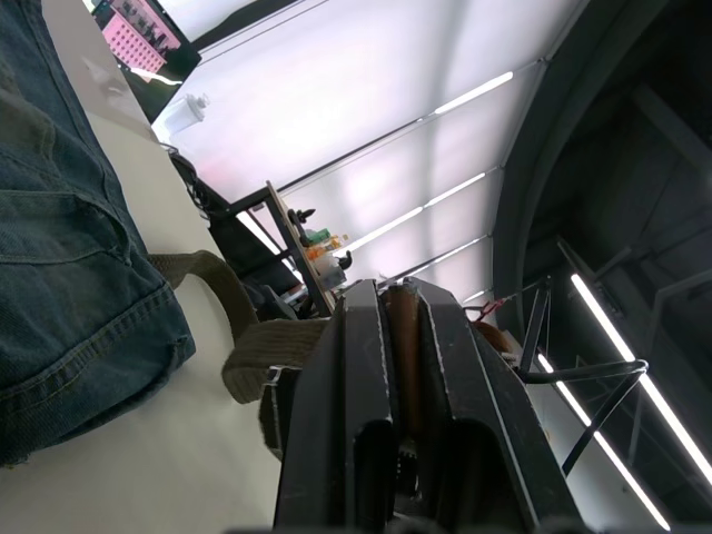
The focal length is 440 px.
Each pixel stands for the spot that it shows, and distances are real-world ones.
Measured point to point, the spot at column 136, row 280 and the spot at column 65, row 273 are 5.3cm apart.
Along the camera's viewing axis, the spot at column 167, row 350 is 27.7cm out.
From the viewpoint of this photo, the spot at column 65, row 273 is 22.3cm away.
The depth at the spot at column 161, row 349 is 27.1cm.
